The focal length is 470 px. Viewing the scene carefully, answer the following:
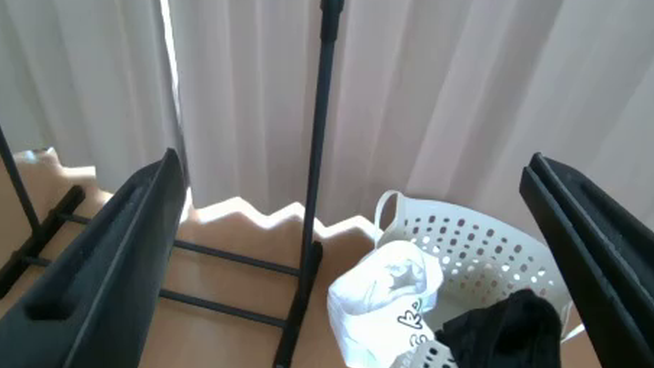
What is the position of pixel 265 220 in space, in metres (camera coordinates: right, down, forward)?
(-0.189, 0.114, 1.442)

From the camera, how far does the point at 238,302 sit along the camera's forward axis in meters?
1.222

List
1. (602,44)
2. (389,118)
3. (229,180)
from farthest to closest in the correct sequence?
1. (229,180)
2. (389,118)
3. (602,44)

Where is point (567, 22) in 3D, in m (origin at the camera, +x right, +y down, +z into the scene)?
(0.450, -0.301, 0.890)

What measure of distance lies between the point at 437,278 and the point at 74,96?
3.503 feet

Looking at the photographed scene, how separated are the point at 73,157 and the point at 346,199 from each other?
854mm

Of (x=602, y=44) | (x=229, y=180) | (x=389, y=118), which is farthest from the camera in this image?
(x=229, y=180)

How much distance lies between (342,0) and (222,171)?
77.9 cm

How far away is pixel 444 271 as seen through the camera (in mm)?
1235

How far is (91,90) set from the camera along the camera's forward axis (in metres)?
1.195

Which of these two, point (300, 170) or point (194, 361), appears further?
point (300, 170)

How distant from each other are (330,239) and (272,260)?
19.0 cm

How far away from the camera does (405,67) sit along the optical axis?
1.039 meters

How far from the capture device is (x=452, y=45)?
972mm

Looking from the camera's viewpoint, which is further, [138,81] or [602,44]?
[138,81]

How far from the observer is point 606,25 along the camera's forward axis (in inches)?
34.78

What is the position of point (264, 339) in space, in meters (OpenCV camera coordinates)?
(-0.156, 0.385, 1.155)

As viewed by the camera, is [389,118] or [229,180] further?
[229,180]

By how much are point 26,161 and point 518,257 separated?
1.493 metres

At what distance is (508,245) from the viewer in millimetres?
1102

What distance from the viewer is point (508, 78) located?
996 millimetres

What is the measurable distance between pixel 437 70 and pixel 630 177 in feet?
1.724

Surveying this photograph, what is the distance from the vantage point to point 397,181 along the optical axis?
1.266m
